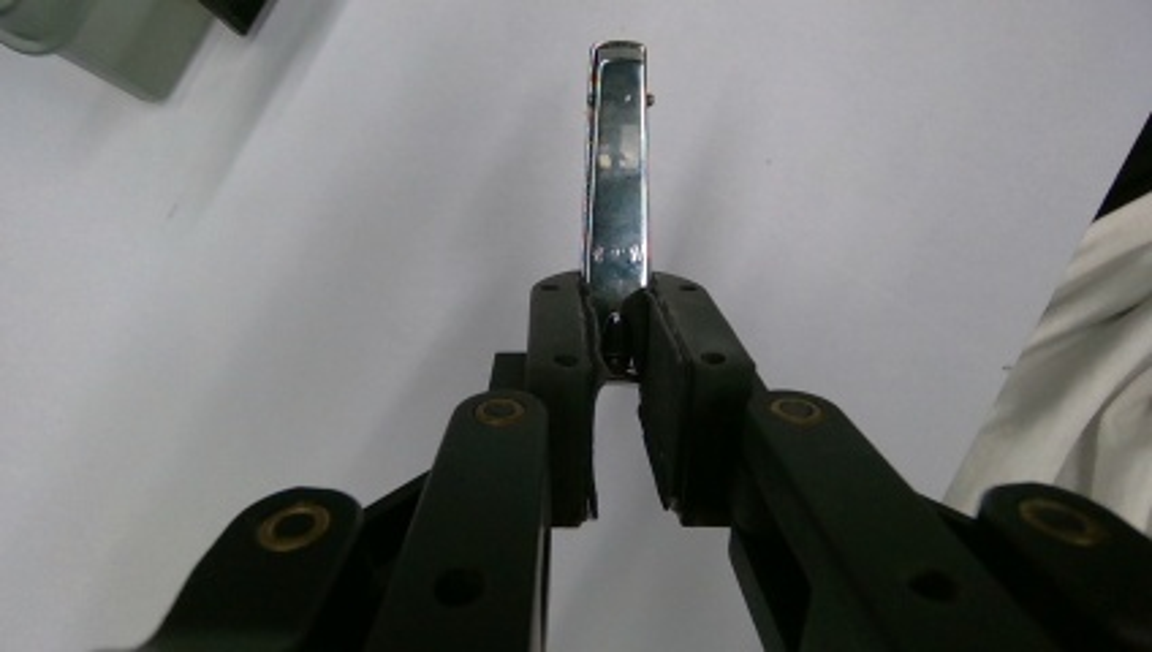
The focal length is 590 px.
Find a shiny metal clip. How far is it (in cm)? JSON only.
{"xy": [618, 177], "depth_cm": 9.3}
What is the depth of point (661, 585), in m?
0.143
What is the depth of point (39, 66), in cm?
13.8
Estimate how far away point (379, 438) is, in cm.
14.0
